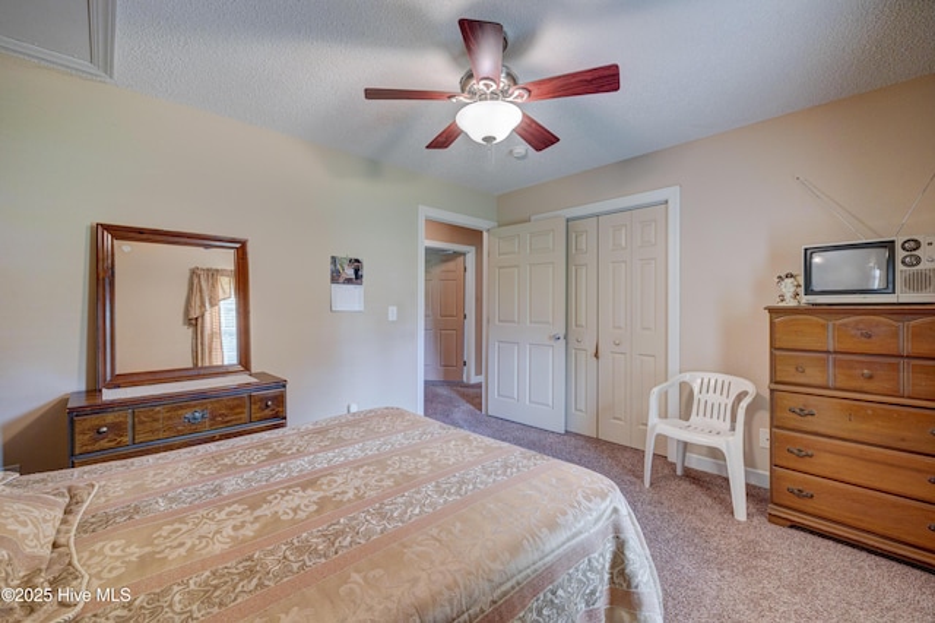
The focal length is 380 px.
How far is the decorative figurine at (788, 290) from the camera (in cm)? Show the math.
Opposite edges: (789, 271), (789, 305)
Real span ≈ 19.6 cm
Apparent span = 305 - 271 = 34 px
Distance = focal length · real span / apparent span = 380 · 19.6 / 34 = 219.1 cm
